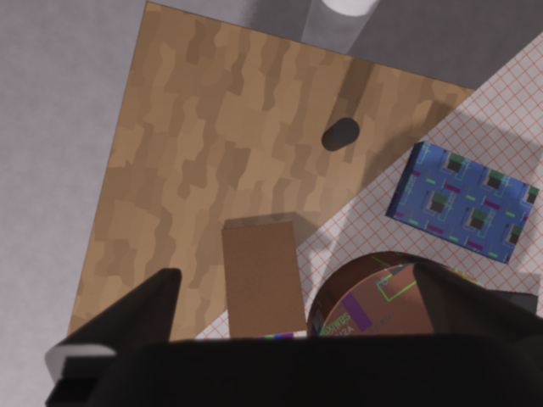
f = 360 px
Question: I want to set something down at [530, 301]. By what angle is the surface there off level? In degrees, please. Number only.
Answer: 0

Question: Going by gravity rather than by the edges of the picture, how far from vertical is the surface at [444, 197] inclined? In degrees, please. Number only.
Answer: 90

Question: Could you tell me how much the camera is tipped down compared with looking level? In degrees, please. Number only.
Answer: 87

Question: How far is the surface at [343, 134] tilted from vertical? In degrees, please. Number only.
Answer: 90

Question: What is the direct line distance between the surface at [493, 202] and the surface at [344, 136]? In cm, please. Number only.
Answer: 20.7

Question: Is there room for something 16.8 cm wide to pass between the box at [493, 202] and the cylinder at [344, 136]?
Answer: no

